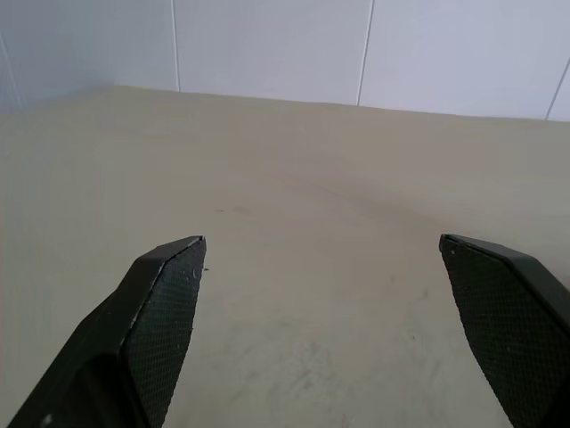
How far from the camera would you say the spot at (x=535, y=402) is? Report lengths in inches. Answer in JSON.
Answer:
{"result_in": 2.6}
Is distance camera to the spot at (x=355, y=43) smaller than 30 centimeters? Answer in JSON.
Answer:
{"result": false}
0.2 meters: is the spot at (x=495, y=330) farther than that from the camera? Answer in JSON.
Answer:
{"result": false}
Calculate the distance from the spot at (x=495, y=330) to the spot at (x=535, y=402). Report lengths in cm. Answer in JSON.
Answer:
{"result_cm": 1.5}
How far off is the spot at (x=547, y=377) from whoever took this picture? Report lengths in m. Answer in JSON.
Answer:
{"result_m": 0.063}
